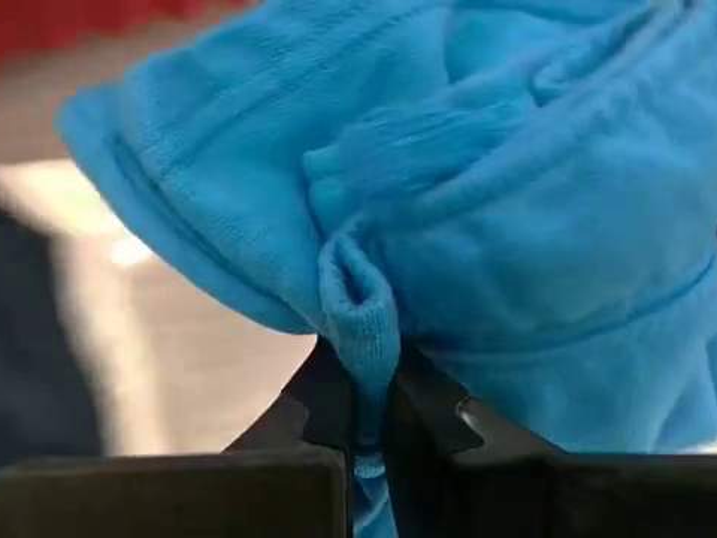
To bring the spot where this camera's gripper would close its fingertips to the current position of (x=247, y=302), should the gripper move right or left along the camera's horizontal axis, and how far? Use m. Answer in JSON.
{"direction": "left", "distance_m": 0.024}

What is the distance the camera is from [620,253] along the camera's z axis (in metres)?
0.096

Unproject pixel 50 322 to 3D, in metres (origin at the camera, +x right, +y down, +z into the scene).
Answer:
(-0.137, 0.024, 0.203)

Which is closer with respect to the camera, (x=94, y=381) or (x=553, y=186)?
(x=553, y=186)

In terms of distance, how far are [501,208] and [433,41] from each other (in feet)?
0.122

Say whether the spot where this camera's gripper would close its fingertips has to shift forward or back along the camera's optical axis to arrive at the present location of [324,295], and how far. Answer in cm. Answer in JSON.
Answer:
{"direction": "back", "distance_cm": 2.6}

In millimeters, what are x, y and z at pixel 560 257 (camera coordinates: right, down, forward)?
(37, -2, 92)

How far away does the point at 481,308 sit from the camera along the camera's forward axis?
0.094 m

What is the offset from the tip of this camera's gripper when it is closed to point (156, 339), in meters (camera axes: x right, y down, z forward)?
(-0.100, 0.014, 0.117)

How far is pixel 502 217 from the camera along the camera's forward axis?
92mm

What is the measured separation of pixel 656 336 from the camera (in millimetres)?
105

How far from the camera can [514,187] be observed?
0.300 ft

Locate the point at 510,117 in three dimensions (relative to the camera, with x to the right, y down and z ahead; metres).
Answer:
(0.029, -0.029, 0.095)

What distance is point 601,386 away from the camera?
4.07 inches

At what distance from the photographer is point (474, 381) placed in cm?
9.9

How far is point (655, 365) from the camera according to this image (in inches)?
4.17

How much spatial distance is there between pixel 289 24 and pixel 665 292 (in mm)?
95

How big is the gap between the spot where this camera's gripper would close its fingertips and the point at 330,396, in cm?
3.6

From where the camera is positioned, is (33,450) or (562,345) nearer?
(562,345)

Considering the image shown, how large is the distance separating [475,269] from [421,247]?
1.1 cm

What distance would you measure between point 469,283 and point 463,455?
4.0 cm

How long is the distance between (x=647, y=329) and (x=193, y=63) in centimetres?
10.7

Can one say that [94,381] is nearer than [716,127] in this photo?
No

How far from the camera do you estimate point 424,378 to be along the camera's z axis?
82 millimetres
